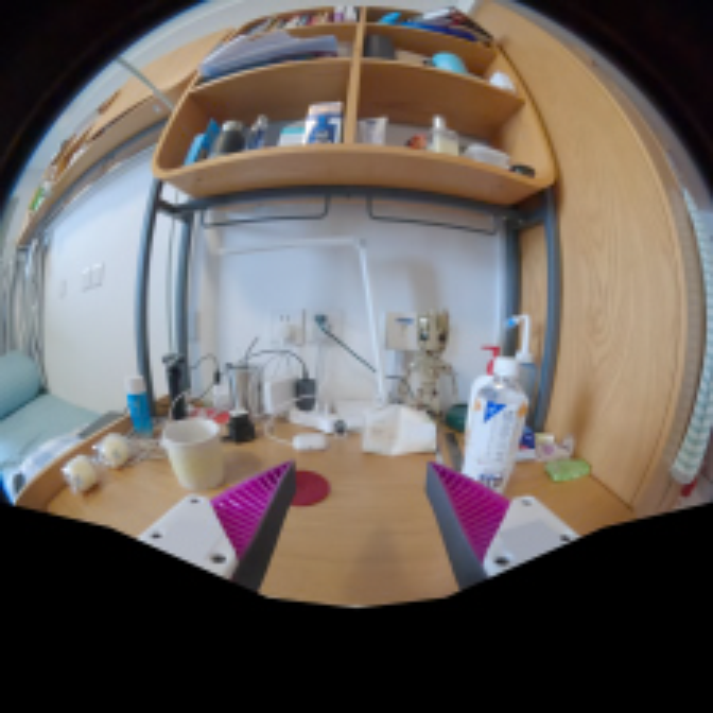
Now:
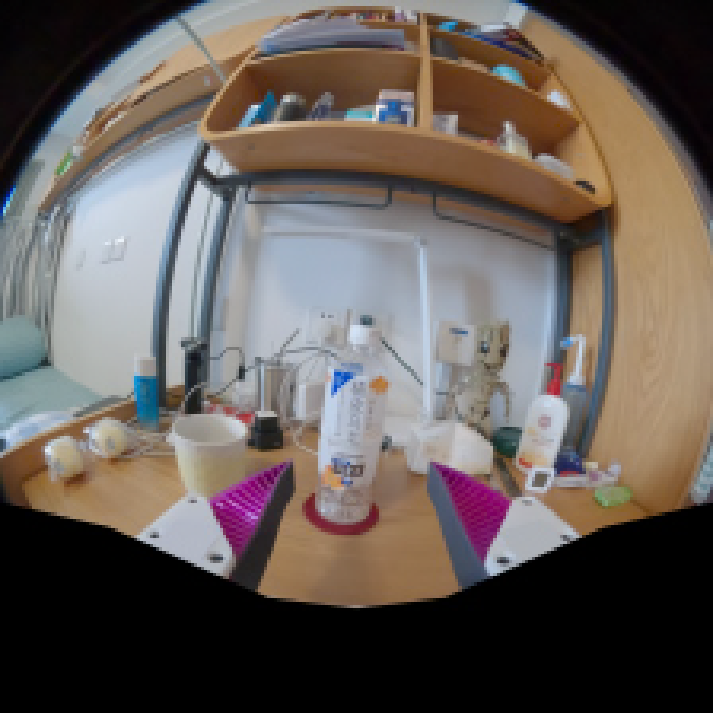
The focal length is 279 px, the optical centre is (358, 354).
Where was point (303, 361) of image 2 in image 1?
[267, 362]
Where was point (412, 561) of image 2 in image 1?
[354, 525]
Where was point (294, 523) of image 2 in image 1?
hidden
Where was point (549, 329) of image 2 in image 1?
[499, 308]
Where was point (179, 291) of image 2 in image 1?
[155, 309]
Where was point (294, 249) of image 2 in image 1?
[251, 261]
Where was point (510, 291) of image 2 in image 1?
[456, 276]
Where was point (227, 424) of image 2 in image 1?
[205, 426]
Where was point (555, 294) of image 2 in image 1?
[503, 274]
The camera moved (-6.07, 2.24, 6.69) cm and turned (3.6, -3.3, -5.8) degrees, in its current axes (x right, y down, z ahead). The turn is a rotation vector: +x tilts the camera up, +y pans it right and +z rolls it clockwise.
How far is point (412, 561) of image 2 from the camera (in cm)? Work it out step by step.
Match in image 1: (354, 525)
Lens distortion: too large to triangulate
Depth by eye ≈ 20.7 cm
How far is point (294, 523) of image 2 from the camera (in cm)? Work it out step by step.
Match in image 1: hidden, so can't triangulate
Depth by eye ≈ 24.9 cm
